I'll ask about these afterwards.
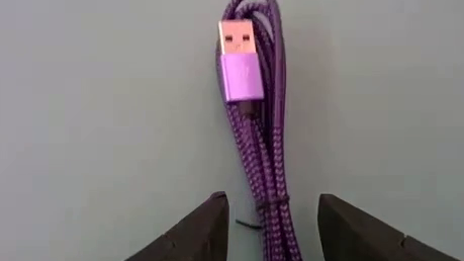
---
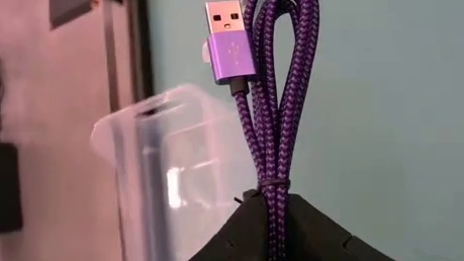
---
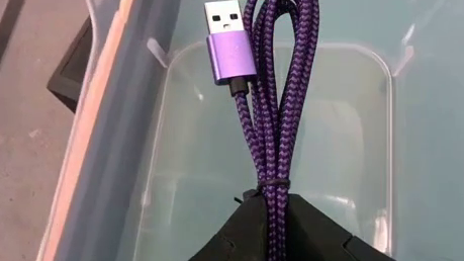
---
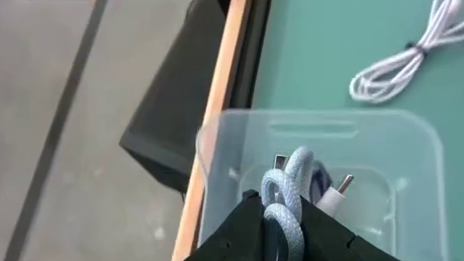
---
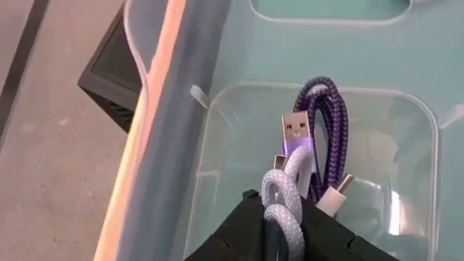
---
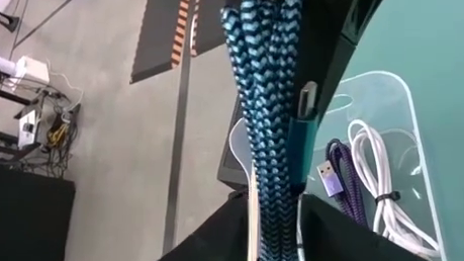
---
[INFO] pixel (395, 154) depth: 25.8 centimeters
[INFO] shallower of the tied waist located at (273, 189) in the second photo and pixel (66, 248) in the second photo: the tied waist located at (273, 189) in the second photo
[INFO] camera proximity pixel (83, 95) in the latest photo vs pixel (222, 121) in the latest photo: pixel (222, 121) in the latest photo
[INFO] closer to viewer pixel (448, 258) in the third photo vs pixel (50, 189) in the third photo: pixel (448, 258) in the third photo
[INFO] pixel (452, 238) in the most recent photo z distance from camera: 21.6 centimeters
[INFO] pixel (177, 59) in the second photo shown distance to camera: 36.8 centimeters
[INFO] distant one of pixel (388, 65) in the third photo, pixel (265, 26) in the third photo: pixel (388, 65) in the third photo
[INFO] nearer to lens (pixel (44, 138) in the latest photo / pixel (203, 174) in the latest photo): pixel (203, 174) in the latest photo
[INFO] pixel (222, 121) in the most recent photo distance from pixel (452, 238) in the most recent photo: 140.6 centimeters
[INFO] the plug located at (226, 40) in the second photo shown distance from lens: 10.7 centimeters
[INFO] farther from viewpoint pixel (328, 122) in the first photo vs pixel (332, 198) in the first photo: pixel (328, 122) in the first photo
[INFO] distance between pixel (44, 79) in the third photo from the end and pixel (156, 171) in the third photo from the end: 115.3 centimeters
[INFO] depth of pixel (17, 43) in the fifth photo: 137.1 centimeters
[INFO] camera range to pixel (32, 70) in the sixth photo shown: 327.4 centimeters
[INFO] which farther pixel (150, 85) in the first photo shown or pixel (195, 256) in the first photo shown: pixel (150, 85) in the first photo shown
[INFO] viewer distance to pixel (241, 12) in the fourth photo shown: 31.9 centimeters
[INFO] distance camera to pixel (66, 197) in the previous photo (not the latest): 114.2 centimeters
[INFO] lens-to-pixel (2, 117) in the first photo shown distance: 12.3 centimeters
